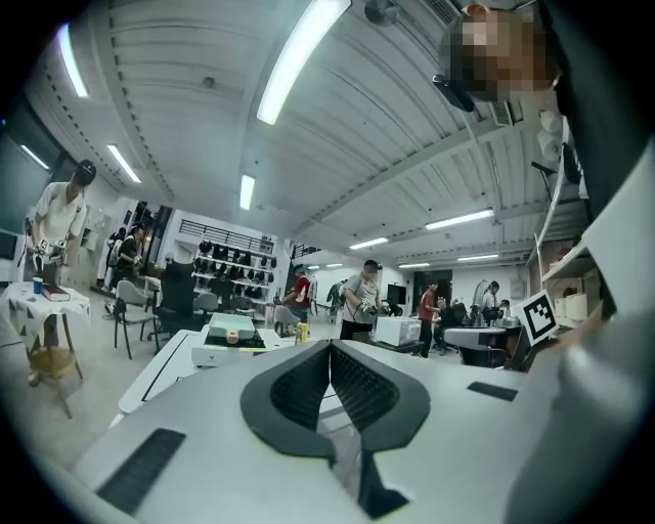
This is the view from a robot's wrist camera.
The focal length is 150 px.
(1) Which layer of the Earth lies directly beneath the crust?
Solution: The mantle
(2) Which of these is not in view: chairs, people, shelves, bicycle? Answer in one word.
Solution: Bicycle
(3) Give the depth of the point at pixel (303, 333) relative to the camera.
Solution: The point at pixel (303, 333) sits about 0.72 m away.
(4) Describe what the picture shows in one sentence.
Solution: A fisheye view past a pair of dark gripper jaws shows a large workroom with several people, tables, chairs and shelves beneath a pale ridged ceiling.
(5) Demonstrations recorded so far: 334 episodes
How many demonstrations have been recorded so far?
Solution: So far, 334 episodes have been recorded.
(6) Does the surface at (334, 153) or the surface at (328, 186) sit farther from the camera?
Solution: Probably the surface at (328, 186).
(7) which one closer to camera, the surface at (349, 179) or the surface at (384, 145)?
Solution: The surface at (384, 145) sits closer.
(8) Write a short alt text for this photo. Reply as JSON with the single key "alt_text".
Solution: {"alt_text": "Wide-angle view from a gripper in a large, busy room with people standing at tables under long ceiling lights"}
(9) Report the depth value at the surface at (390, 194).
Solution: Looks like 2.65 m.
